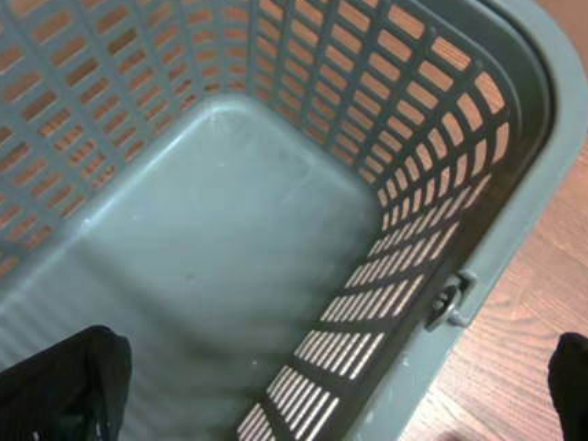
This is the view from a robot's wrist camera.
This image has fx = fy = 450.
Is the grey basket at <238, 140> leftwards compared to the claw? yes
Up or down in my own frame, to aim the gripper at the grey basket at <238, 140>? down
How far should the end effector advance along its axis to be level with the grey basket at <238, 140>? 0.370 m
